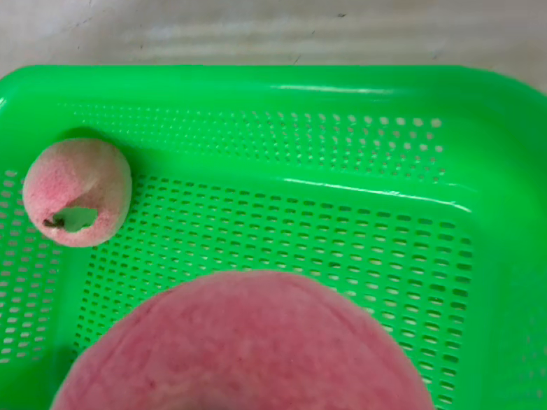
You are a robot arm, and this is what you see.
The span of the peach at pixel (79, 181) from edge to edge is 7 cm.
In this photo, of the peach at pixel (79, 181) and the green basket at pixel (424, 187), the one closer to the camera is the green basket.
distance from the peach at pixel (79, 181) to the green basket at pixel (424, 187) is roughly 22 cm
